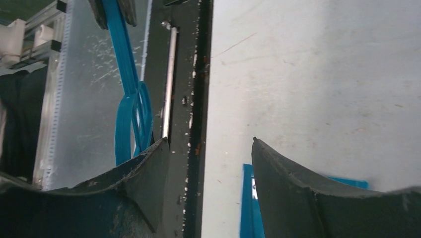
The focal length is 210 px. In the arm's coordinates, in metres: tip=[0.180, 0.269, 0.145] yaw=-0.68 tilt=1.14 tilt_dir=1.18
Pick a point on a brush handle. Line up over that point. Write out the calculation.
Brush handle: at (126, 79)
Spot straight below the gripper: (268, 147)
Offset right in the image ≈ -0.029 m
Offset up in the image ≈ 0.037 m
Image right, in the arm's axes = (cos(yaw), sin(yaw)) = (cos(-0.68), sin(-0.68)) = (0.778, -0.629)
Image up, in the arm's axes = (-sin(yaw), cos(yaw)) = (0.629, 0.778)
Move = offset right × image right + offset up × image up = -0.029 × (0.778, -0.629) + 0.037 × (0.629, 0.778) = (0.001, 0.047) m
New position = tip + move = (0.180, 0.269) + (0.001, 0.047) = (0.181, 0.316) m
Distance to move = √(0.001² + 0.047²) = 0.047 m
Already lined up (within 0.02 m)? 0.047 ≥ 0.02, so no
